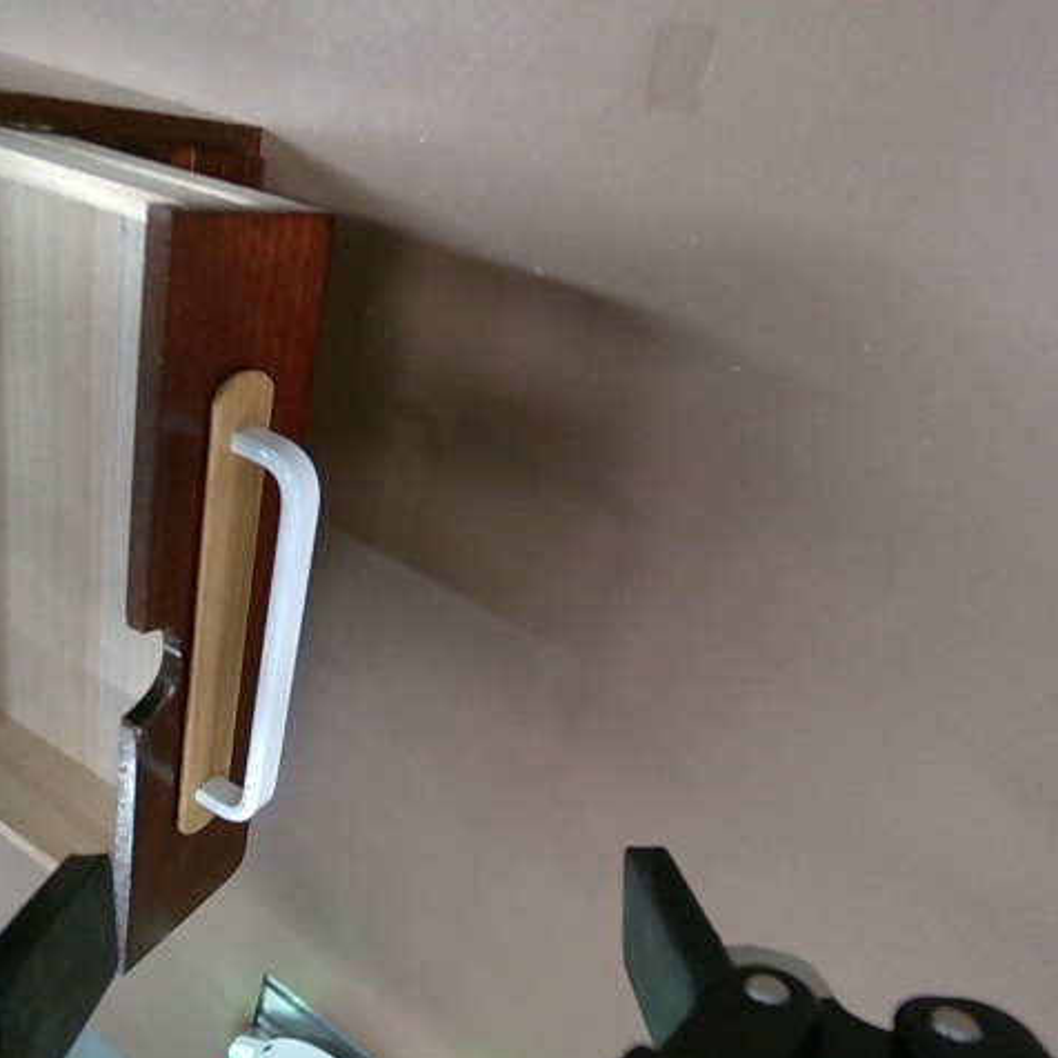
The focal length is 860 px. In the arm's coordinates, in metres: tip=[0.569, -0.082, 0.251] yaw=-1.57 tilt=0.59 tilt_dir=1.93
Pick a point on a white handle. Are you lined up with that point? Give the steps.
White handle: at (234, 801)
Going straight down, the gripper lands at: (711, 484)
Gap right in the picture ≈ -0.146 m
Gap up in the picture ≈ -0.121 m
Picture right, in the arm's axes = (cos(yaw), sin(yaw)) = (cos(-1.57), sin(-1.57)) = (0.001, -1.000)
Picture up, in the arm's axes = (-sin(yaw), cos(yaw)) = (1.000, 0.001)
Move = gap right · picture right + gap up · picture up = -0.146 · (0.001, -1.000) + (-0.121) · (1.000, 0.001) = (-0.121, 0.146) m
Goal = tip + move = (0.569, -0.082) + (-0.121, 0.146) = (0.448, 0.064) m
Length of the move = √((-0.121)² + 0.146²) = 0.190 m
Lined up (within 0.02 m)? 0.190 ≥ 0.02, so no
